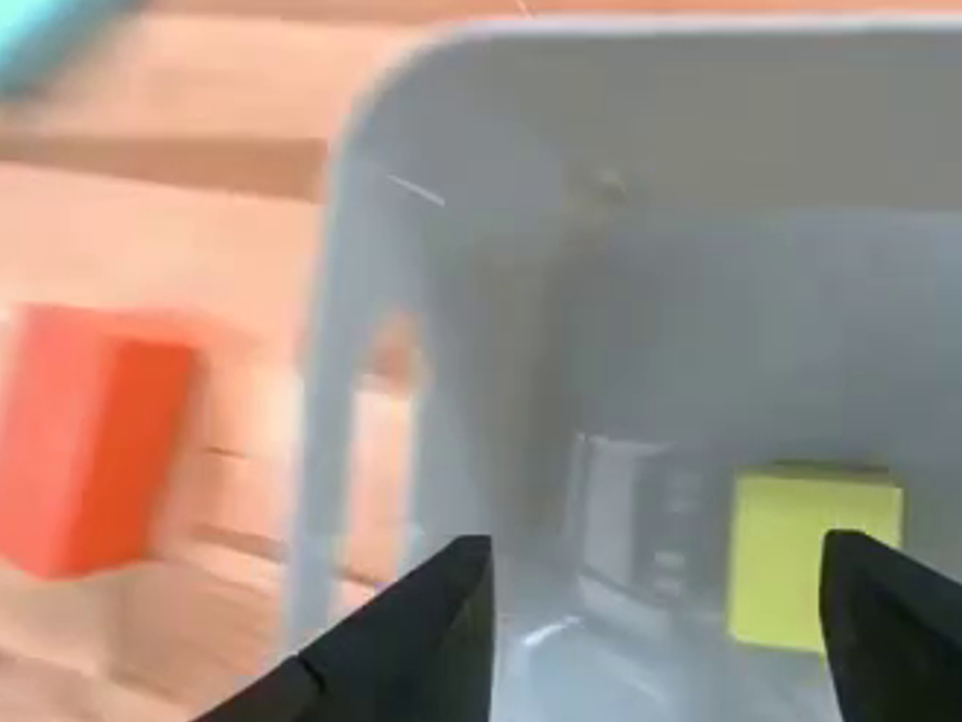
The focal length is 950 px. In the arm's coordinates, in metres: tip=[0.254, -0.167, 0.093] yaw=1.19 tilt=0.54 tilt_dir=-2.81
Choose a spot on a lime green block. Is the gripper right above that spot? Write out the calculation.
Lime green block: pixel (799, 504)
Where the gripper would land: (773, 529)
Error right in the picture ≈ 0.005 m
Error up in the picture ≈ 0.004 m
Picture right, in the arm's axes = (cos(yaw), sin(yaw)) = (cos(1.19), sin(1.19)) = (0.372, 0.928)
Picture up, in the arm's axes = (-sin(yaw), cos(yaw)) = (-0.928, 0.372)
Move = error right * picture right + error up * picture up = 0.005 * (0.372, 0.928) + 0.004 * (-0.928, 0.372) = (-0.002, 0.006) m
New position = tip + move = (0.254, -0.167) + (-0.002, 0.006) = (0.252, -0.161) m
Distance to move = sqrt((-0.002)^2 + 0.006^2) = 0.006 m
Lined up (within 0.02 m)? 0.006 < 0.02, so yes
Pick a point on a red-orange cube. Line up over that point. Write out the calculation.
Red-orange cube: pixel (103, 363)
Where the gripper would land: (773, 529)
Error right in the picture ≈ -0.155 m
Error up in the picture ≈ 0.034 m
Picture right, in the arm's axes = (cos(yaw), sin(yaw)) = (cos(1.19), sin(1.19)) = (0.372, 0.928)
Picture up, in the arm's axes = (-sin(yaw), cos(yaw)) = (-0.928, 0.372)
Move = error right * picture right + error up * picture up = -0.155 * (0.372, 0.928) + 0.034 * (-0.928, 0.372) = (-0.089, -0.131) m
New position = tip + move = (0.254, -0.167) + (-0.089, -0.131) = (0.165, -0.298) m
Distance to move = sqrt((-0.089)^2 + (-0.131)^2) = 0.158 m
Lined up before moving (within 0.02 m)? 0.158 >= 0.02, so no
